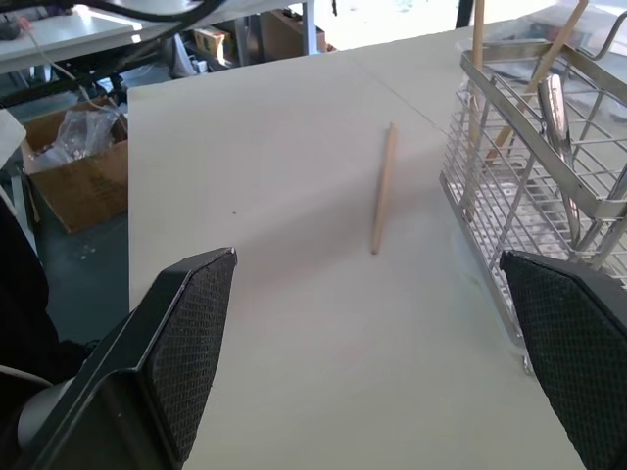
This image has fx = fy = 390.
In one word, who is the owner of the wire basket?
The photo does not show who owns the wire basket, so I cannot tell.
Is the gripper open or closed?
It is open.
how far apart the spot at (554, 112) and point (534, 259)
The distance is about 16.8 centimeters.
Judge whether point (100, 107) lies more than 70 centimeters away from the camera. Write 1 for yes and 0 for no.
1
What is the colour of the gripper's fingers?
Black or dark grey
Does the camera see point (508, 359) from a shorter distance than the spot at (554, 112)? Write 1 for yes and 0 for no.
0
